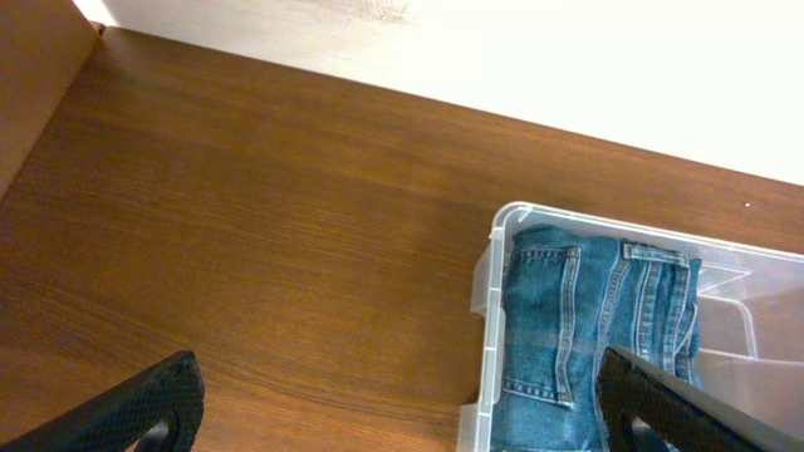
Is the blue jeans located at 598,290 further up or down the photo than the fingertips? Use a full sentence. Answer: In the photo, the blue jeans located at 598,290 appears further up.
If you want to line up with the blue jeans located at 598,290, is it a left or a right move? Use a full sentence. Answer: Relative to my fingers, the blue jeans located at 598,290 are on my right.
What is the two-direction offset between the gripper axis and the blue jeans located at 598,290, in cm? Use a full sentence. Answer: To line the gripper up with the blue jeans located at 598,290 in its own frame, it should move 18.5 cm to the right and 15.0 cm down.
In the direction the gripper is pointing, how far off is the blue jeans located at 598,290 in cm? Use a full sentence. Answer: To be level with the blue jeans located at 598,290, the gripper must still advance 24.8 cm.
